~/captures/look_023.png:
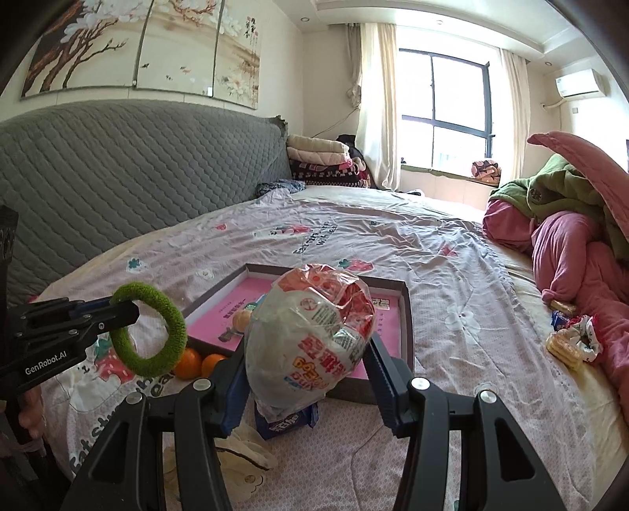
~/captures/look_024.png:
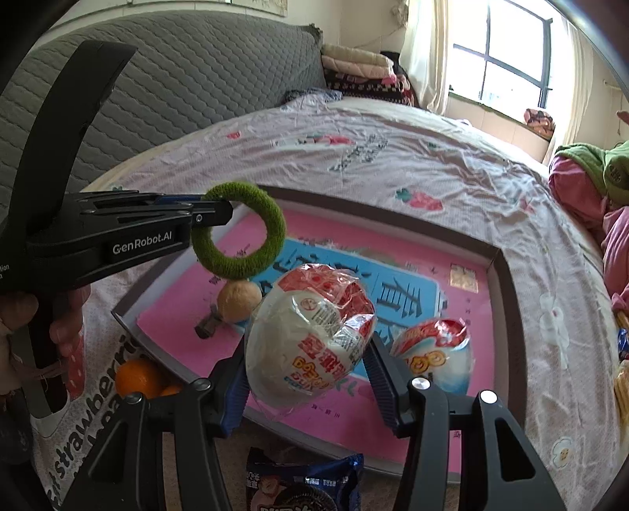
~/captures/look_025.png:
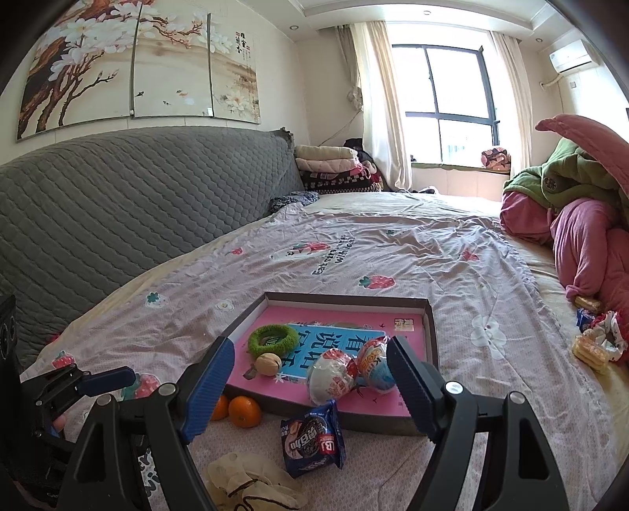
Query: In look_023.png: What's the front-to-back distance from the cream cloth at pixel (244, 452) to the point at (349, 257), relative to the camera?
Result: Approximately 16.8 inches
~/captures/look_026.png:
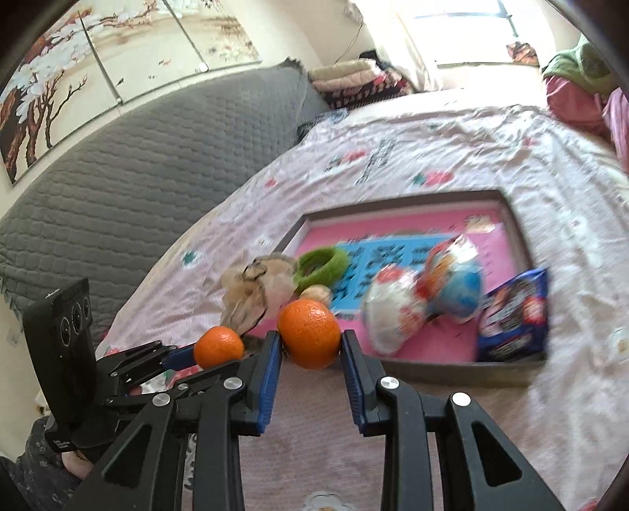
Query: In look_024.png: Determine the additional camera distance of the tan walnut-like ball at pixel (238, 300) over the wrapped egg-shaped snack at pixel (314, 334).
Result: Approximately 3.2 inches
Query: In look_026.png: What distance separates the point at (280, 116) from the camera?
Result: Approximately 44.3 inches
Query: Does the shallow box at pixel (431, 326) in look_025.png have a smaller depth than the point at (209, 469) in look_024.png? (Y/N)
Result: N
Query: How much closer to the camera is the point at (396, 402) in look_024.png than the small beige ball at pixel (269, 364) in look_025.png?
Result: 8.7 inches
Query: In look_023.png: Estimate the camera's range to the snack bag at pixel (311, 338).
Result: Approximately 3.2 inches
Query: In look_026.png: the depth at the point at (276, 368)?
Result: Approximately 3.9 inches
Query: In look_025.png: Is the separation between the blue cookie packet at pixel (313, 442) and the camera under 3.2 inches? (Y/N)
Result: N
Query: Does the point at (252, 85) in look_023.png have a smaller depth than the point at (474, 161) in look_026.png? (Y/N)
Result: N
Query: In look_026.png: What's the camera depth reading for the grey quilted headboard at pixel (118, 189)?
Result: Approximately 21.7 inches
